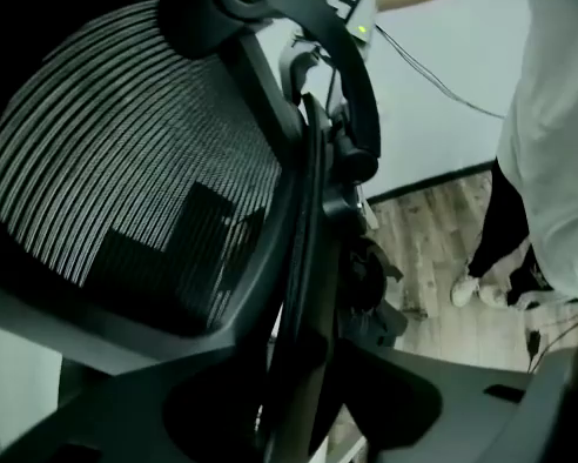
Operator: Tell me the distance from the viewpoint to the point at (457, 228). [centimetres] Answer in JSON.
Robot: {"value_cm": 75.4}
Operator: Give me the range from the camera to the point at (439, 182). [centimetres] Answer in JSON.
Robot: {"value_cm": 90.1}
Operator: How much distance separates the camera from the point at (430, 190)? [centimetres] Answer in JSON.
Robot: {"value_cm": 94.7}
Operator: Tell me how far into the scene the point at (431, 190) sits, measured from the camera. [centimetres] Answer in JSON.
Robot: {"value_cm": 93.9}
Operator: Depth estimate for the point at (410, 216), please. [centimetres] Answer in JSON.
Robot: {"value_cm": 99.0}
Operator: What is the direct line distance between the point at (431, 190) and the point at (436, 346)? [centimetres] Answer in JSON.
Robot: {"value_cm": 92.0}
